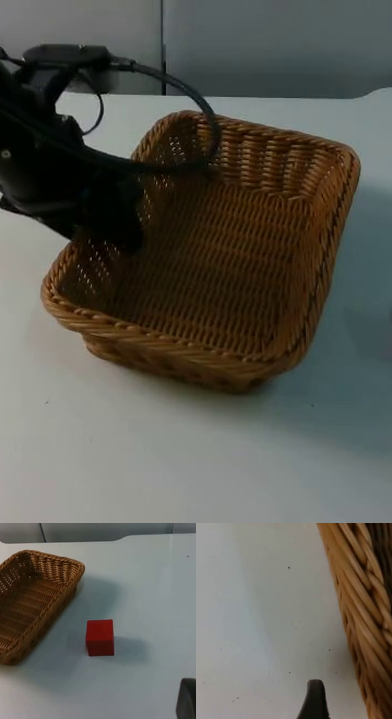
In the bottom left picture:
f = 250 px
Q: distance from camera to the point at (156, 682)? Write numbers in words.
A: Four hundred twenty-five millimetres.
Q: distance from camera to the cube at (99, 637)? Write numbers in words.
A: Four hundred thirty-eight millimetres.
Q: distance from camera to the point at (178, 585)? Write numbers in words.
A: Five hundred eighty-nine millimetres.
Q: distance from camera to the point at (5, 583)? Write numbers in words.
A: Six hundred eight millimetres.
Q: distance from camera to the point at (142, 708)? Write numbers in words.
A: Three hundred ninety-eight millimetres.
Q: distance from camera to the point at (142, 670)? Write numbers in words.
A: Four hundred forty-five millimetres.
